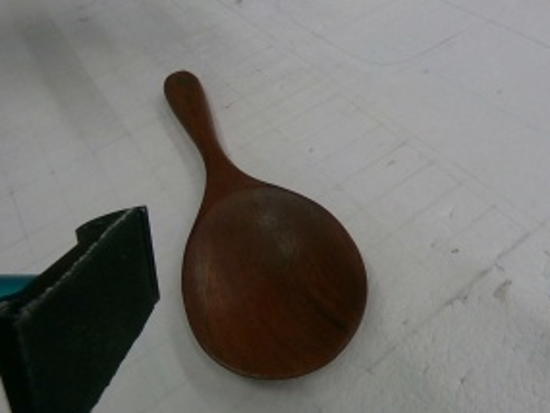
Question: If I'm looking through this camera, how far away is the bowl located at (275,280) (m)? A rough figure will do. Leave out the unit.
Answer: 0.17

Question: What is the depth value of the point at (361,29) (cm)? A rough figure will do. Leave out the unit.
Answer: 30

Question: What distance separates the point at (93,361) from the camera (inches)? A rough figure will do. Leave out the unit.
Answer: 3

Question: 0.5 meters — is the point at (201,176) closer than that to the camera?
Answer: yes

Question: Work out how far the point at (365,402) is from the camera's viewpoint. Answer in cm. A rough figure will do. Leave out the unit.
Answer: 15

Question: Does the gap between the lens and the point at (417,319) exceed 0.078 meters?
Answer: yes

